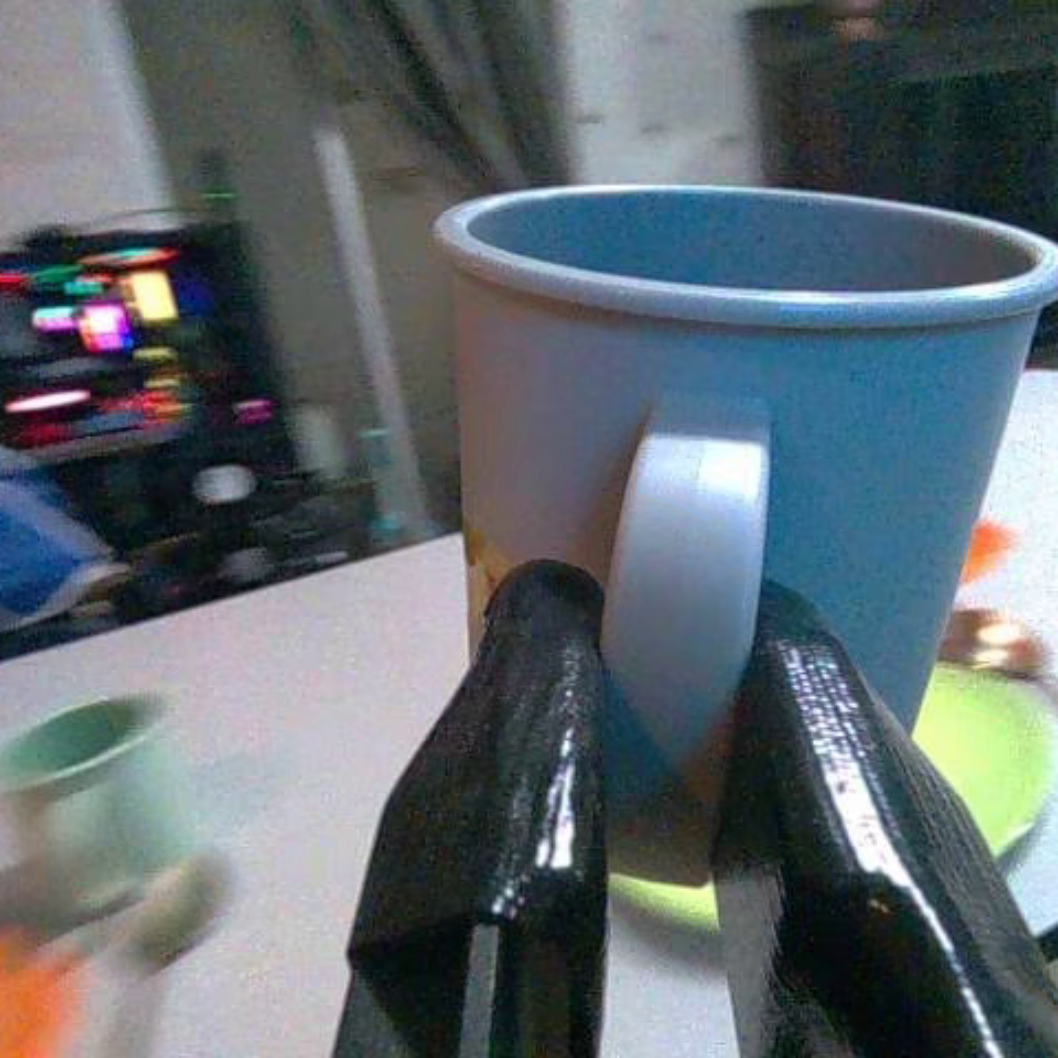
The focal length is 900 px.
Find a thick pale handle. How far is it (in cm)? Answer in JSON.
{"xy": [691, 534], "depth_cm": 7.5}
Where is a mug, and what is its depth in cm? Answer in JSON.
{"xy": [89, 783], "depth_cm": 39.3}
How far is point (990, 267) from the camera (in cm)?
12.4
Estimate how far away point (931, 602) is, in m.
0.117
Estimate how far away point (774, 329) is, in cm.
8.6
